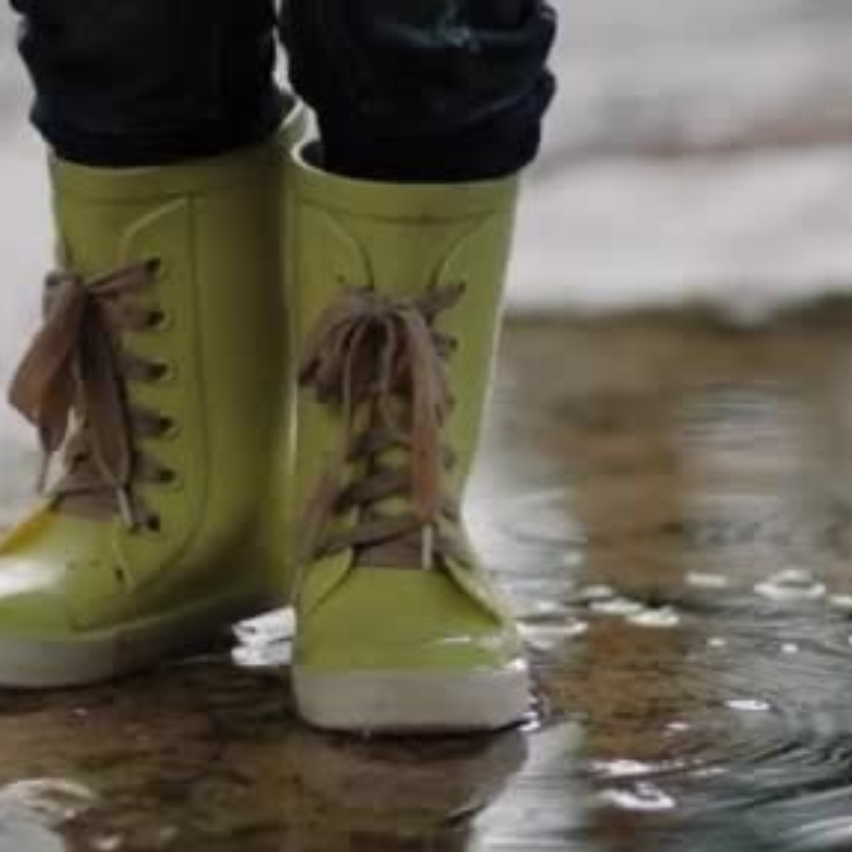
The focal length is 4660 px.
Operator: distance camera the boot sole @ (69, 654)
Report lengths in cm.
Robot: 185.7 cm
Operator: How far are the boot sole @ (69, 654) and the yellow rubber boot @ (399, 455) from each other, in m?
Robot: 0.155 m
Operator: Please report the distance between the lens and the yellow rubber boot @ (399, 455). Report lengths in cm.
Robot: 183.5 cm
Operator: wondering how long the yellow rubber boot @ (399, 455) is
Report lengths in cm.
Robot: 21.2 cm
